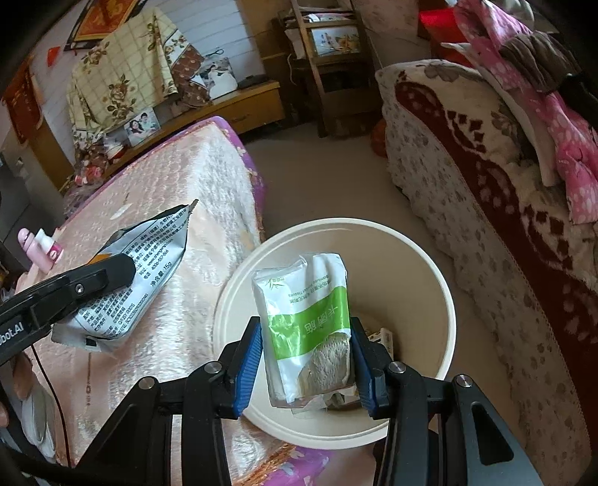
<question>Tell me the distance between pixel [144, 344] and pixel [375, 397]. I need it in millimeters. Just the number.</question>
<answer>180</answer>
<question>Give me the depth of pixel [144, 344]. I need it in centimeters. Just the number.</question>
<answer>15.2</answer>
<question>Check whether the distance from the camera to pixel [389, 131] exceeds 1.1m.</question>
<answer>no</answer>
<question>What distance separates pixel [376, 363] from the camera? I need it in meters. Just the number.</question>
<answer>0.078</answer>
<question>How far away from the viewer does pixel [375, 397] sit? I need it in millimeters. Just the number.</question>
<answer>65</answer>
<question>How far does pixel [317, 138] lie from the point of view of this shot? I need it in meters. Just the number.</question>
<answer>1.251</answer>
